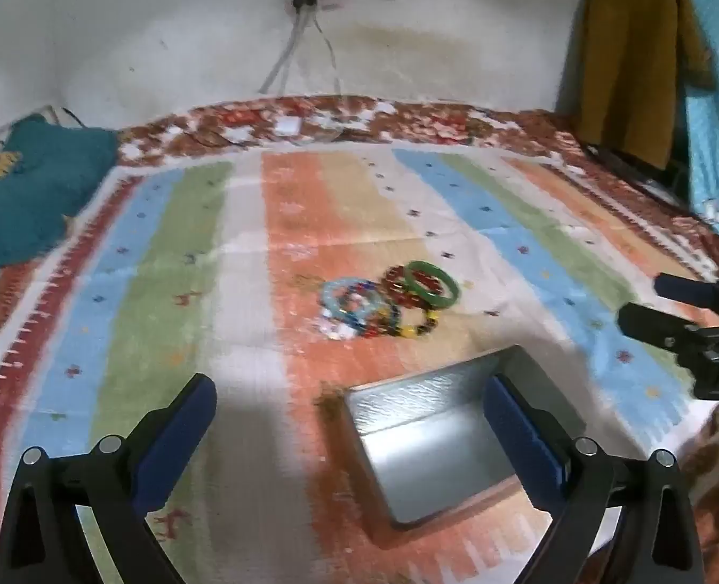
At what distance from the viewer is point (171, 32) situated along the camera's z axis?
65.9 centimetres

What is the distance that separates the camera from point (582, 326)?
33.5 centimetres

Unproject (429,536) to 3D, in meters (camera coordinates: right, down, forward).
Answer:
(0.048, 0.163, 0.171)

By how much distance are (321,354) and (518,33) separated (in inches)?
55.25

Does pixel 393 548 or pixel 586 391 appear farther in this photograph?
pixel 586 391

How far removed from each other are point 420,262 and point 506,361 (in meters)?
0.190

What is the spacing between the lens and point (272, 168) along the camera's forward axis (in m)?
0.627

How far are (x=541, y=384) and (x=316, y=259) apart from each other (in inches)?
11.54

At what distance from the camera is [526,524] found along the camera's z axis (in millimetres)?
170

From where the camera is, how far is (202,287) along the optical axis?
13.72 inches

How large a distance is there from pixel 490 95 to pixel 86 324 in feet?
4.616

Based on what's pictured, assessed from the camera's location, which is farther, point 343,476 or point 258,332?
point 258,332

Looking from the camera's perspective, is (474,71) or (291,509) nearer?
(291,509)

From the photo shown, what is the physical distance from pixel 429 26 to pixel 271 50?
550 mm

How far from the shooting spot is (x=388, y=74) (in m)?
0.951

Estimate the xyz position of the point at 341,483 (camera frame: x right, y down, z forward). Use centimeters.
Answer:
(-1.2, 13.5, 20.3)

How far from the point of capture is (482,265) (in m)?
0.417

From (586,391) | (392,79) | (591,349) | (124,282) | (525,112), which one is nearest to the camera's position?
(586,391)

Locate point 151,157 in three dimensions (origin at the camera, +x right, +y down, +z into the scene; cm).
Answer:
(-54.8, -35.6, 68.5)

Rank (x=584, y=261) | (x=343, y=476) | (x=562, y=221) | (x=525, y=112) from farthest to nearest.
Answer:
(x=525, y=112) → (x=562, y=221) → (x=584, y=261) → (x=343, y=476)

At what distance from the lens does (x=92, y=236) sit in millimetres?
423

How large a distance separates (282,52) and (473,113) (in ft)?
2.296

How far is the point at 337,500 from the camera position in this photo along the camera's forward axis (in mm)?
192
